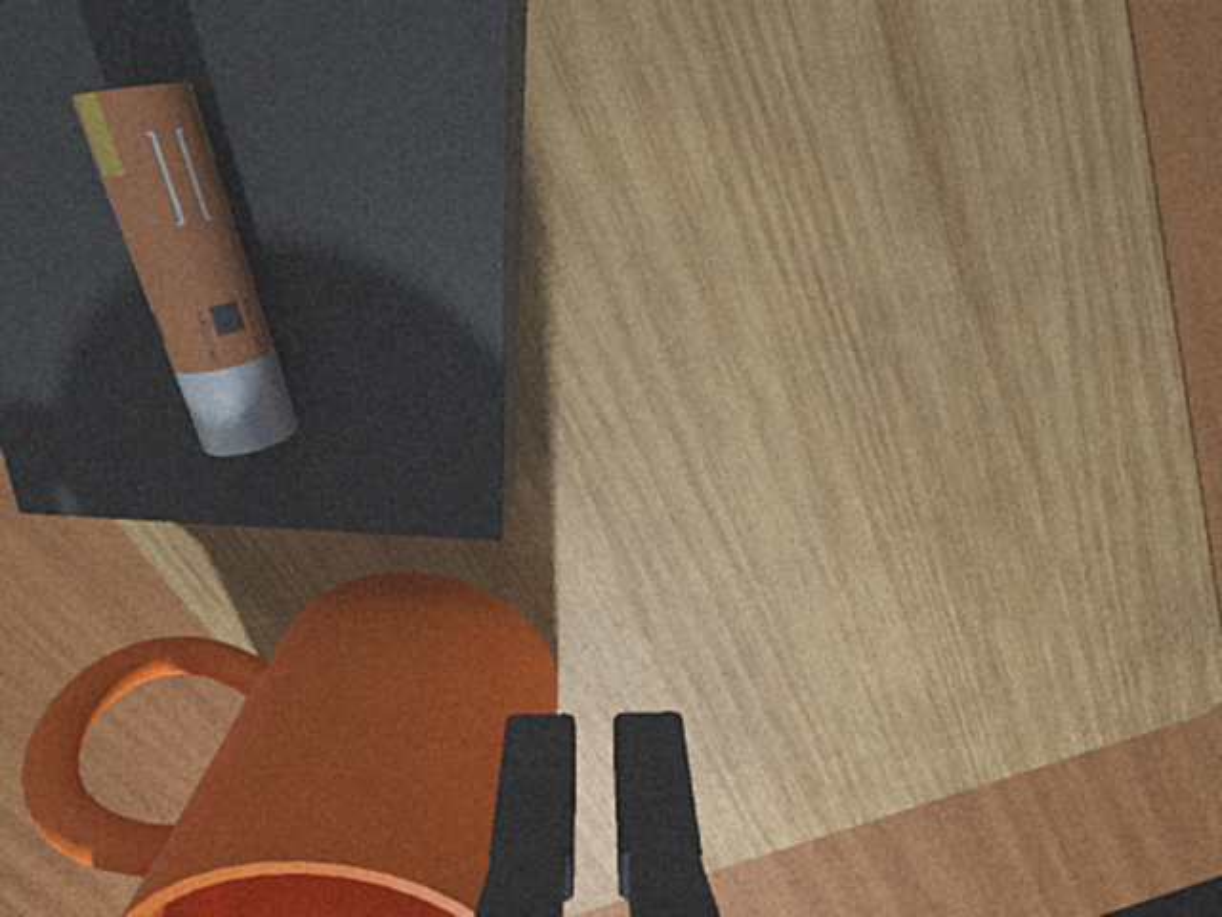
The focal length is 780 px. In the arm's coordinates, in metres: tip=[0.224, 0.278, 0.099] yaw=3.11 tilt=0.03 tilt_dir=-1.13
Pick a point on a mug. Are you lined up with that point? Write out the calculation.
Mug: at (317, 759)
Spot straight below the gripper: (596, 421)
Offset right in the image: about -0.058 m
Offset up in the image: about -0.047 m
Image right, in the arm's axes = (cos(yaw), sin(yaw)) = (cos(3.11), sin(3.11)) = (-1.000, 0.032)
Image up, in the arm's axes = (-sin(yaw), cos(yaw)) = (-0.032, -1.000)
Move = offset right * image right + offset up * image up = -0.058 * (-1.000, 0.032) + (-0.047) * (-0.032, -1.000) = (0.060, 0.045) m
Goal = tip + move = (0.224, 0.278) + (0.060, 0.045) = (0.284, 0.323) m
Length of the move = sqrt(0.060^2 + 0.045^2) = 0.075 m
Lined up (within 0.02 m)? 0.075 >= 0.02, so no
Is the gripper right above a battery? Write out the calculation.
Battery: at (189, 260)
Spot straight below the gripper: (596, 421)
Offset right in the image: about -0.071 m
Offset up in the image: about 0.052 m
Image right, in the arm's axes = (cos(yaw), sin(yaw)) = (cos(3.11), sin(3.11)) = (-1.000, 0.032)
Image up, in the arm's axes = (-sin(yaw), cos(yaw)) = (-0.032, -1.000)
Move = offset right * image right + offset up * image up = -0.071 * (-1.000, 0.032) + 0.052 * (-0.032, -1.000) = (0.069, -0.054) m
Goal = tip + move = (0.224, 0.278) + (0.069, -0.054) = (0.293, 0.224) m
Length of the move = sqrt(0.069^2 + (-0.054)^2) = 0.088 m
Lined up (within 0.02 m)? 0.088 >= 0.02, so no
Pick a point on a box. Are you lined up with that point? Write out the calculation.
Box: at (331, 241)
Spot straight below the gripper: (596, 421)
Offset right in the image: about -0.051 m
Offset up in the image: about 0.052 m
Image right, in the arm's axes = (cos(yaw), sin(yaw)) = (cos(3.11), sin(3.11)) = (-1.000, 0.032)
Image up, in the arm's axes = (-sin(yaw), cos(yaw)) = (-0.032, -1.000)
Move = offset right * image right + offset up * image up = -0.051 * (-1.000, 0.032) + 0.052 * (-0.032, -1.000) = (0.049, -0.054) m
Goal = tip + move = (0.224, 0.278) + (0.049, -0.054) = (0.273, 0.224) m
Length of the move = sqrt(0.049^2 + (-0.054)^2) = 0.073 m
Lined up (within 0.02 m)? 0.073 >= 0.02, so no
